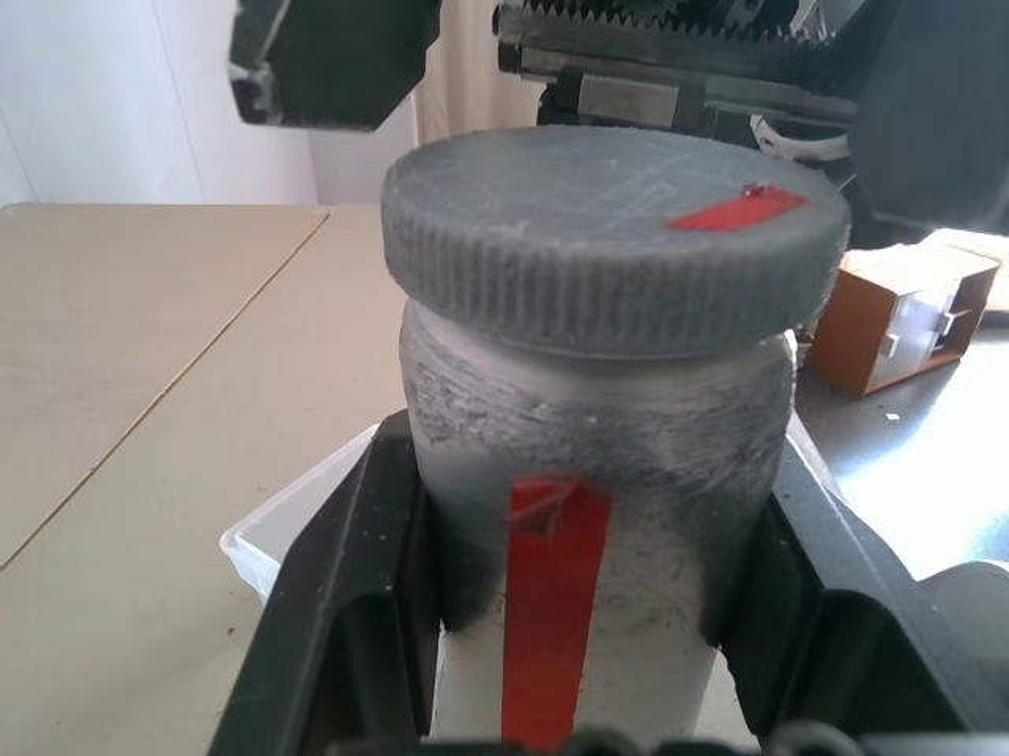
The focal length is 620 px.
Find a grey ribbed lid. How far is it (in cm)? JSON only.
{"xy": [565, 284], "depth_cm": 5.1}
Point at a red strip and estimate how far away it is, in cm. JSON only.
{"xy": [558, 515], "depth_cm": 5.9}
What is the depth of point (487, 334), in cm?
5.4
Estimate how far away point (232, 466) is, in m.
0.319
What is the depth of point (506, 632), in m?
0.068
